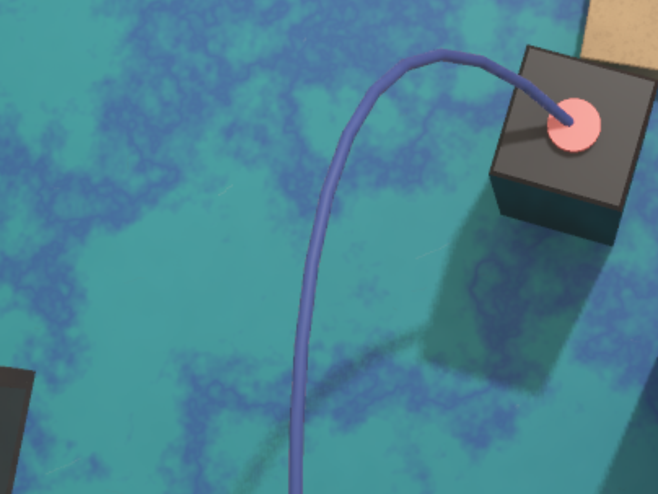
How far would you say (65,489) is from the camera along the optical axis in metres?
0.980

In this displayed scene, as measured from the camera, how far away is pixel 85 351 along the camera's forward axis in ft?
3.240

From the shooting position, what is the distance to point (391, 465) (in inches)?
37.67

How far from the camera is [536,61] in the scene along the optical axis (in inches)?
31.99

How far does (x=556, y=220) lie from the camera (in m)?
0.912

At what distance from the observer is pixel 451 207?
968 mm

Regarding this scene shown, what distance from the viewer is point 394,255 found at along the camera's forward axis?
0.969 meters

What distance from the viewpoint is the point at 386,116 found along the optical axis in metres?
0.978
